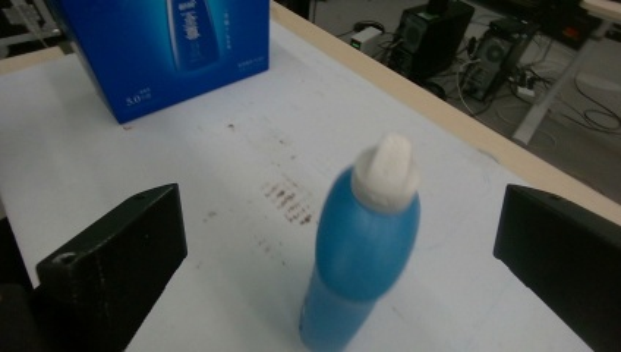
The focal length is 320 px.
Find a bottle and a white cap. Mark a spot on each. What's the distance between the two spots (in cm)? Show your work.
Bottle: at (368, 229), depth ≈ 14.7 cm
White cap: at (387, 176), depth ≈ 13.7 cm
Difference in the image plane ≈ 2.5 cm
Depth difference = 14.7 - 13.7 = 1.0 cm
Total distance = √(difference in the image plane² + depth difference²) = √(2.5² + 1.0²) = 2.7 cm
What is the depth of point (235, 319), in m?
0.280
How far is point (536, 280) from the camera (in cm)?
8.1
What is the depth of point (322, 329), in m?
0.216
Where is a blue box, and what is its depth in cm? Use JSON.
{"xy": [164, 49], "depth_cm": 39.9}
